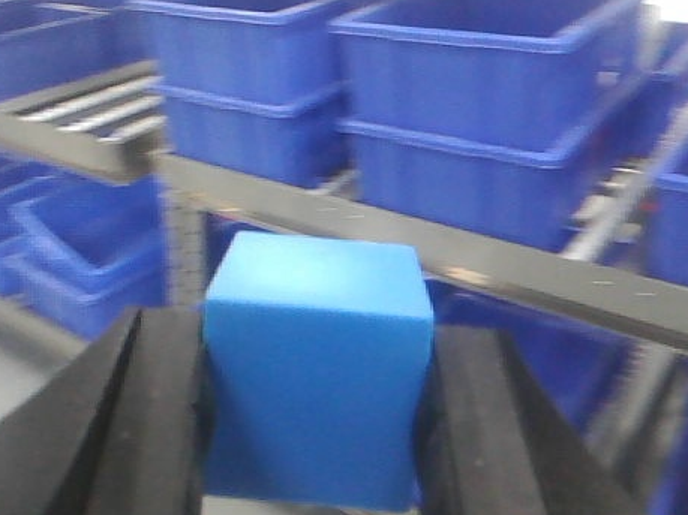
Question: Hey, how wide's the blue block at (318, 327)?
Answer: About 0.030 m

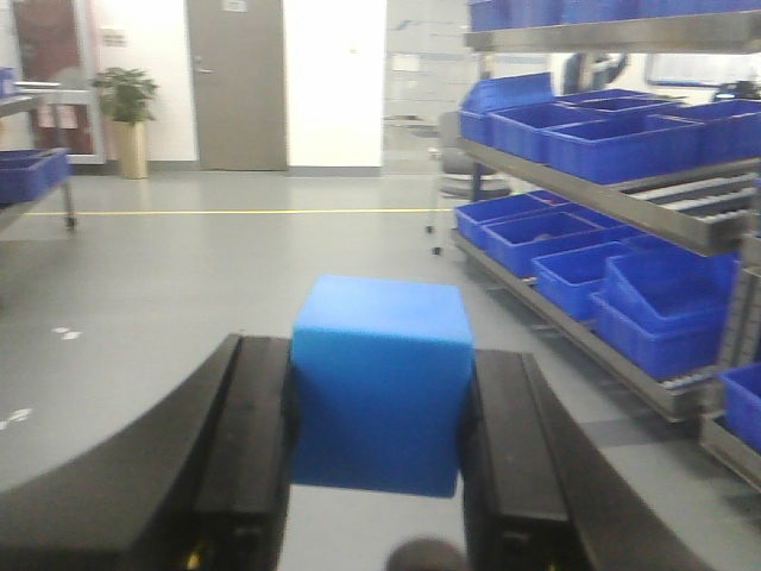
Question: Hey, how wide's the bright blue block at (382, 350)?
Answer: About 0.030 m

